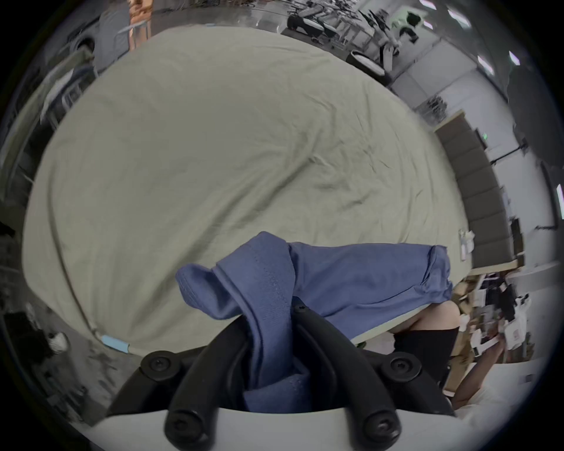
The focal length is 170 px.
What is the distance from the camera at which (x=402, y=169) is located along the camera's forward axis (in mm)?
396

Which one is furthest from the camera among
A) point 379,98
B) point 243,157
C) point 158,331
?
point 379,98

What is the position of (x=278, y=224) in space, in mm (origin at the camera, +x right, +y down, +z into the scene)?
(-4, -2, 231)

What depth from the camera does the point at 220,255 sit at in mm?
197

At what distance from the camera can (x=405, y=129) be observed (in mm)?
524

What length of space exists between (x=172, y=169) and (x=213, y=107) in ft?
0.473

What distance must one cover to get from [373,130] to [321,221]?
37.0 cm

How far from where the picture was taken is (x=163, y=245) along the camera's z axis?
0.572ft

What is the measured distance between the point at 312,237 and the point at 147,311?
25.5cm

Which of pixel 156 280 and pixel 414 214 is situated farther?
pixel 414 214

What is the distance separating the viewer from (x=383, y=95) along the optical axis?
569 millimetres

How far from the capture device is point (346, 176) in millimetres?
294

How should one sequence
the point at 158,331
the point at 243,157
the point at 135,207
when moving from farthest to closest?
the point at 243,157, the point at 135,207, the point at 158,331

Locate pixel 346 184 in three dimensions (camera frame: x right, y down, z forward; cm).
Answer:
(12.0, -7.8, 29.0)

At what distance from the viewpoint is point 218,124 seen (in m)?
0.233

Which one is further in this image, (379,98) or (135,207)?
(379,98)

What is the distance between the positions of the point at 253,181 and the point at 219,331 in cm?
20.9

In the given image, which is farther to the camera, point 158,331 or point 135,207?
point 135,207

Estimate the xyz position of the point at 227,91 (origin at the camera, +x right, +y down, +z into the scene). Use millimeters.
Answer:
(-112, -274, 255)

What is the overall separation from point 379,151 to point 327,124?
0.168 metres

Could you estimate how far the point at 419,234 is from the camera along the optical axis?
14.04 inches

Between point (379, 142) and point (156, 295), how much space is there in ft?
1.932

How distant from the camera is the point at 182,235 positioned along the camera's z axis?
0.186m
